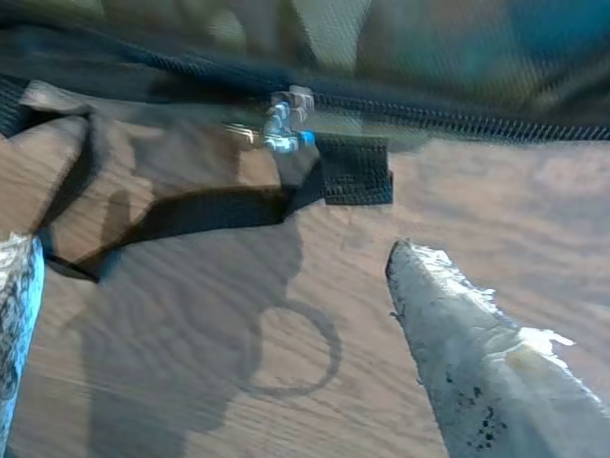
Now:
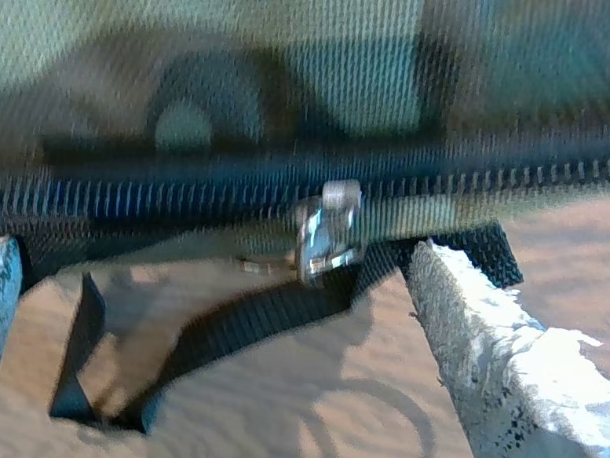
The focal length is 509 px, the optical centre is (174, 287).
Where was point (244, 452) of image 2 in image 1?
[169, 318]
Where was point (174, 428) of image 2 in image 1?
[119, 286]
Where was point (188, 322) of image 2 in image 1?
[159, 201]
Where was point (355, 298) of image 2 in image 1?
[287, 216]
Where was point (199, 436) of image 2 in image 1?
[138, 297]
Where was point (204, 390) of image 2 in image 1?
[152, 260]
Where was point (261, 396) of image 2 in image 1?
[196, 276]
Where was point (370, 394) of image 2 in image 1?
[277, 294]
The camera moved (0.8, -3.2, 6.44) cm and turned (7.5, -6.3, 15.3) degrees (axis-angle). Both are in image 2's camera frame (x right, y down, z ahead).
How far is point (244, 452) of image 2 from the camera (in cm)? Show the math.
Same point in image 1: (169, 318)
Lens distortion: small
Corrected for the turn = (169, 318) rotated by (-7.5, 6.3, -15.3) degrees = (243, 378)
Parallax in y = 378 − 452 = -74 px
Pixels from centre = 378 − 287 = 91 px
Depth = (focal length × move down − pixels from centre × move ahead) ÷ parallax = (509 × (-3.2) − 91 × 6.44) ÷ (-74) = (-1628.8 − 586.04) ÷ (-74) = -2214.84 ÷ (-74) = 29.9 cm
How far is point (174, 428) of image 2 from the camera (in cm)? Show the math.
Same point in image 1: (119, 286)
Lens distortion: small
Corrected for the turn = (119, 286) rotated by (-7.5, 6.3, -15.3) degrees = (185, 359)
Parallax in y = 359 − 428 = -69 px
Pixels from centre = 359 − 287 = 72 px
Depth = (focal length × move down − pixels from centre × move ahead) ÷ parallax = (509 × (-3.2) − 72 × 6.44) ÷ (-69) = (-1628.8 − 463.68) ÷ (-69) = -2092.48 ÷ (-69) = 30.3 cm
